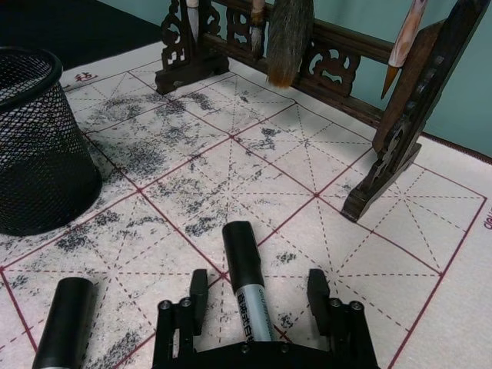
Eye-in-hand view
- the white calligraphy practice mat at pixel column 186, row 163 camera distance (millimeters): 269
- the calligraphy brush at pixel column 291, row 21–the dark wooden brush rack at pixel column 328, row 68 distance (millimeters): 49
